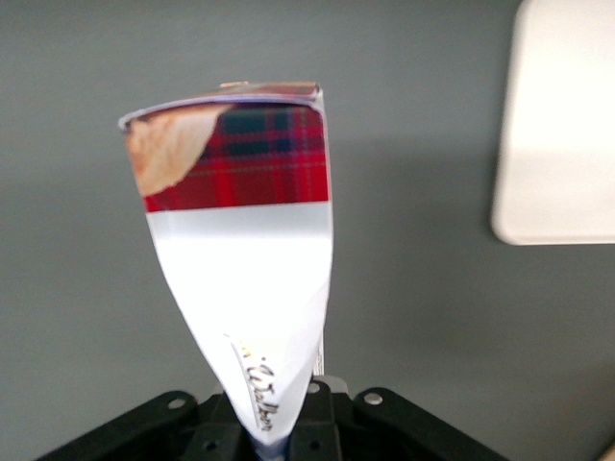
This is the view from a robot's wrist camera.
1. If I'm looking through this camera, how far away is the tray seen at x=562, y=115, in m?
0.390 metres.
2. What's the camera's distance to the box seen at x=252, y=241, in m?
0.085 metres.
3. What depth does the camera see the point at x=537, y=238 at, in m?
0.435 metres.
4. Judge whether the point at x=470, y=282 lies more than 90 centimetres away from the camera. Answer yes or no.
No.
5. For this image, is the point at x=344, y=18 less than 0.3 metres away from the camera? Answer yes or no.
No.
